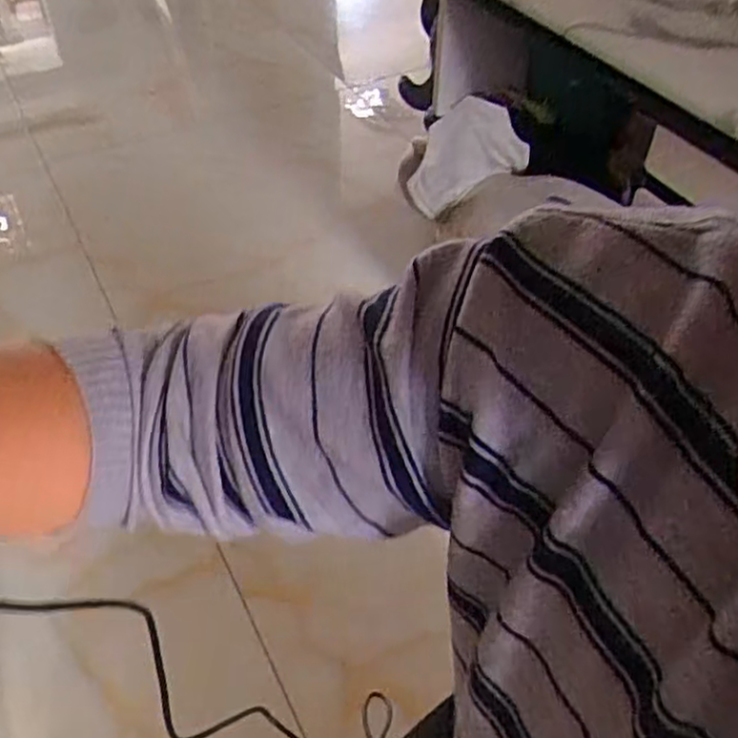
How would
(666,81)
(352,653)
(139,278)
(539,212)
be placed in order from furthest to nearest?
1. (139,278)
2. (666,81)
3. (352,653)
4. (539,212)

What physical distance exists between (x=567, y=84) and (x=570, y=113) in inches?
2.02

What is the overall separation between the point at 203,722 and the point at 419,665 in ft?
0.884

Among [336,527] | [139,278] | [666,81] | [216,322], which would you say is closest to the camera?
[336,527]

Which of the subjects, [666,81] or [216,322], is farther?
[666,81]

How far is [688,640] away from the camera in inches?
8.36

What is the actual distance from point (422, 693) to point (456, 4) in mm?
1097

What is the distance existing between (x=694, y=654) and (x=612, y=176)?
3.781 feet

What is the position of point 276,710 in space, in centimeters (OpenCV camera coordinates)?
(-11.0, 41.0, 86.9)

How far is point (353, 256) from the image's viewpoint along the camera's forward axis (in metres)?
1.541

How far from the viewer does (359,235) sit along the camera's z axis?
4.991 feet

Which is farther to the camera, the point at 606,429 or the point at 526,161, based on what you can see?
the point at 526,161

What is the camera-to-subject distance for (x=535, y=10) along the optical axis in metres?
1.242

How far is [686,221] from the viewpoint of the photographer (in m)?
0.240

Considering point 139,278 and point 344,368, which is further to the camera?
point 139,278

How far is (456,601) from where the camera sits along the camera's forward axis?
11.53 inches

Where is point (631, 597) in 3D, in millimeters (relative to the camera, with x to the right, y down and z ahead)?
(82, 71, 225)

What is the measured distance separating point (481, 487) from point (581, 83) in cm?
107.2

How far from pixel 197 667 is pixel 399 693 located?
0.832 feet

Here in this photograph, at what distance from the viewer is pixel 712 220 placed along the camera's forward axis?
235mm

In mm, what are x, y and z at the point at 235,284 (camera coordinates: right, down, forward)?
(-268, -170, 1459)

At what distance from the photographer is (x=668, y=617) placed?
0.713 ft

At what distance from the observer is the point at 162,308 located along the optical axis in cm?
142.7
